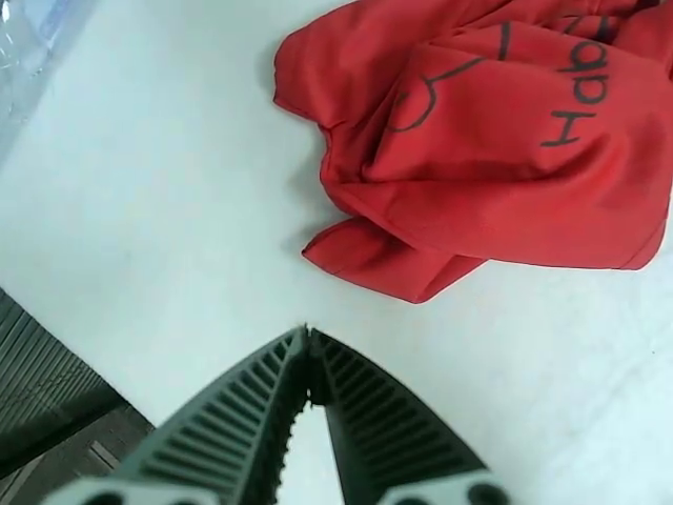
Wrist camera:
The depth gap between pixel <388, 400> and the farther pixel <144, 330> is 7.0 inches.
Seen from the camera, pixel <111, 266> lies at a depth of 10.8 inches.
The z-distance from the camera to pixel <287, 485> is 10.5 inches.
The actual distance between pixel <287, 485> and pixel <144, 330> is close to 4.7 inches.
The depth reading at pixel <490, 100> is 7.5 inches.
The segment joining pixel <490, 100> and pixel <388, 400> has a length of 5.5 inches.
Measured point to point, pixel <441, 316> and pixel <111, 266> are 7.4 inches apart.
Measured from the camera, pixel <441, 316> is 9.7 inches away.
